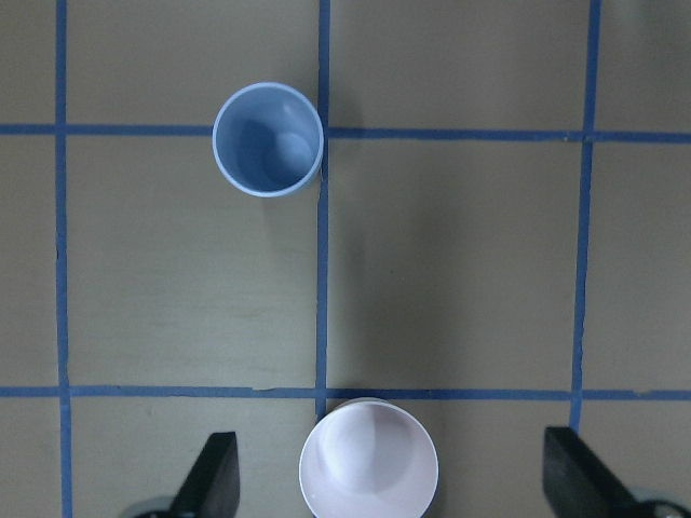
What's the camera depth reading for point [500, 236]? Measure in cm. Number only. Answer: 46
Please report the distance between the lens and point [522, 411]. Measure in cm. Number only. Answer: 47
Along the viewing direction, how far away is point [578, 54]? Measure in cm. Number only. Answer: 46
I want to know how far point [539, 201] is from the camera. Measure in cm. Number only. Answer: 46
Calculate the distance from point [578, 54] to point [522, 411]. Measure in cm. Number only. Answer: 33
